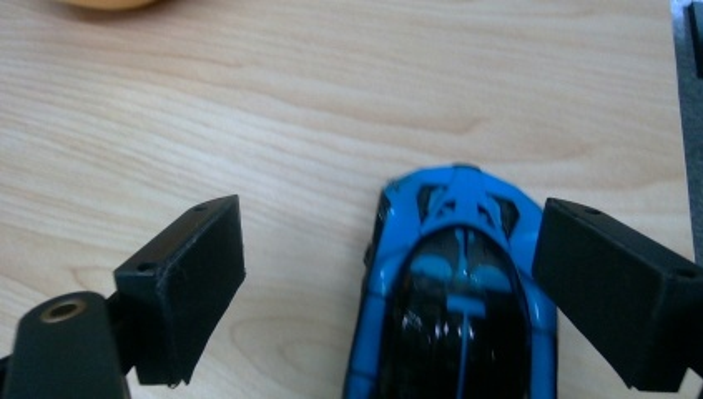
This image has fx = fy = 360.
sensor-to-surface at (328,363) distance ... 0.134 m
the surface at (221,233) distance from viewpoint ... 0.086 m
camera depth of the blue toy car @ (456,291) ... 0.115 m
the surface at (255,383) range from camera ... 0.132 m
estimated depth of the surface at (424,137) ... 0.176 m
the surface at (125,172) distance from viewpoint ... 0.175 m
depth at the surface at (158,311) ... 0.064 m
